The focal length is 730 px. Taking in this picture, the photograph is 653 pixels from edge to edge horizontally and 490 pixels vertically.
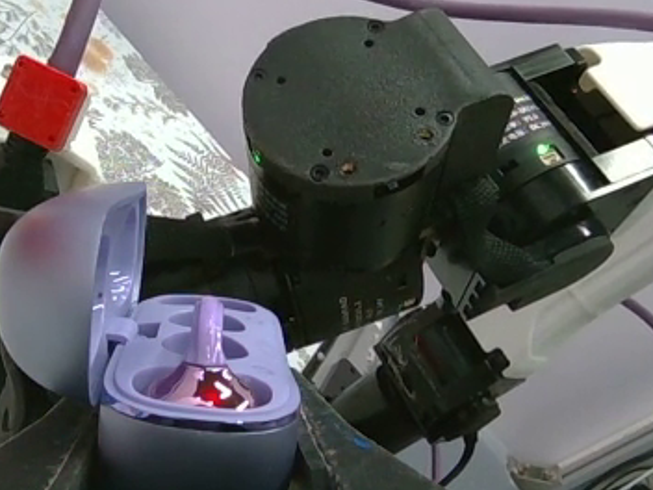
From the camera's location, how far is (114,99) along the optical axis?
660 millimetres

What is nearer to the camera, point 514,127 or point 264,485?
point 264,485

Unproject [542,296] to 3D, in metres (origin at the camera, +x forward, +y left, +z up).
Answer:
(0.284, -0.079, -0.019)

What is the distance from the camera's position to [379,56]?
203 mm

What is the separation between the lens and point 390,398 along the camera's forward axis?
534mm

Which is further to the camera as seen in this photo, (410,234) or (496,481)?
(496,481)

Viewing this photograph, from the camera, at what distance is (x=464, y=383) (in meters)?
0.490

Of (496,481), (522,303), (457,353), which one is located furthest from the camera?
(496,481)

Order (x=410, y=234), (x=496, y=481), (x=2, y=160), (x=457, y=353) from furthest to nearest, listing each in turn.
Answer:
(x=496, y=481) > (x=457, y=353) > (x=410, y=234) > (x=2, y=160)

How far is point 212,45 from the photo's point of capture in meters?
0.806

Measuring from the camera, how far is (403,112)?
0.195 meters

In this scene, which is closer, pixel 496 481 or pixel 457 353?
pixel 457 353

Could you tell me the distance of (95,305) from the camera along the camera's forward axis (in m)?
0.102

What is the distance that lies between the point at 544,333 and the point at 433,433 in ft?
0.337

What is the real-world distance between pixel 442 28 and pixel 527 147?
0.073 meters

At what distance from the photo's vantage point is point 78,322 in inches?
3.85

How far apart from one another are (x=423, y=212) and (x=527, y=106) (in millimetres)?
77

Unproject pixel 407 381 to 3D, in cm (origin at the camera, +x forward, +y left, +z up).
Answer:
(51.5, -5.5, -9.5)

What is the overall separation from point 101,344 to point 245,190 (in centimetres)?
66.3

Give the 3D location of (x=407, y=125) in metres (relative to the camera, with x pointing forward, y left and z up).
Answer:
(0.193, -0.020, 0.030)

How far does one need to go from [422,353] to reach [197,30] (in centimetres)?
47.7

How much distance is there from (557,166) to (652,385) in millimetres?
619

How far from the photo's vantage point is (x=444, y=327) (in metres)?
0.504
